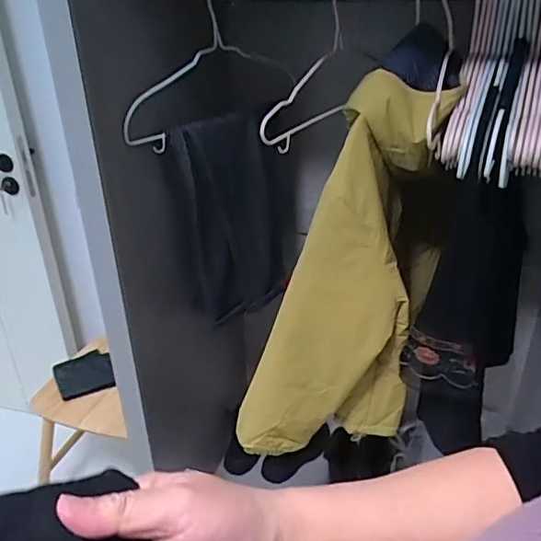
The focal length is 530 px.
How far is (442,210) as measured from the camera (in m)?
1.090

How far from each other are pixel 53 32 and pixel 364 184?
1.503ft

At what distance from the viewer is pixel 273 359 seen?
2.820ft

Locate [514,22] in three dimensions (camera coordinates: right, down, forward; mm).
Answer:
(516, -524, 1116)

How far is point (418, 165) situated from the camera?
841 millimetres

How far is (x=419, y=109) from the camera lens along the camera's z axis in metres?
0.801

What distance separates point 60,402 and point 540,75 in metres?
1.331

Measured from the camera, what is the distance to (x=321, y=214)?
0.775 meters

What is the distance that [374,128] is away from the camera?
0.803 meters

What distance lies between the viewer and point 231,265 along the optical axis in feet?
3.742

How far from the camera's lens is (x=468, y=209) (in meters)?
1.091

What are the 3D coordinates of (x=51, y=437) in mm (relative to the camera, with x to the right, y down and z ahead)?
(-582, 443, 1403)

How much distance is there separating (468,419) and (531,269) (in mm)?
527

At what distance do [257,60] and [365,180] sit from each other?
0.531 metres

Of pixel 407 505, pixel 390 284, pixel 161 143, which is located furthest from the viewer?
pixel 161 143

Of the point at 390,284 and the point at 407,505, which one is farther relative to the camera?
the point at 390,284

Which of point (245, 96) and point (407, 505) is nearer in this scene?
point (407, 505)

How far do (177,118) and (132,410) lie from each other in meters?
0.641

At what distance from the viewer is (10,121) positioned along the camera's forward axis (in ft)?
4.737

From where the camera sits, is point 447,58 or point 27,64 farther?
point 27,64

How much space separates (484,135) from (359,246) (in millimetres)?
312

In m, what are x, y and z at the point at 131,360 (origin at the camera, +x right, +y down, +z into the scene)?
(-0.250, 0.161, 0.949)

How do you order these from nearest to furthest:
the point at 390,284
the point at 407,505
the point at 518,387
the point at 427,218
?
1. the point at 407,505
2. the point at 390,284
3. the point at 427,218
4. the point at 518,387
